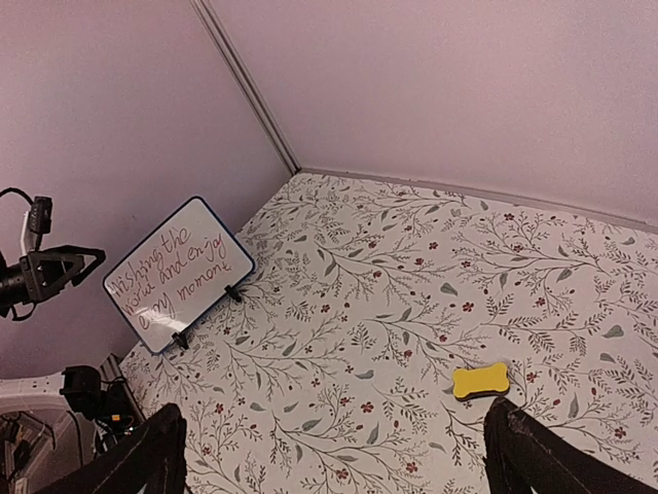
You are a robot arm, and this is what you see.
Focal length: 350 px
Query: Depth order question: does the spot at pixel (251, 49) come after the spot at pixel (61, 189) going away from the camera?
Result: yes
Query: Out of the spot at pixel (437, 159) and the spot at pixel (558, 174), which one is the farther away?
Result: Of the spot at pixel (437, 159) and the spot at pixel (558, 174), the more remote from the camera is the spot at pixel (437, 159).
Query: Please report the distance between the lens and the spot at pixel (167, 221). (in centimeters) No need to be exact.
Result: From the lens, the spot at pixel (167, 221) is about 69 centimeters away.
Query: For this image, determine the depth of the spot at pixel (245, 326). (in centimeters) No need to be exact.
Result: By my estimate, the spot at pixel (245, 326) is 63 centimeters from the camera.
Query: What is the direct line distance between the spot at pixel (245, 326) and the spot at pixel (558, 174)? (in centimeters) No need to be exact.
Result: The Euclidean distance from the spot at pixel (245, 326) to the spot at pixel (558, 174) measures 62 centimeters.
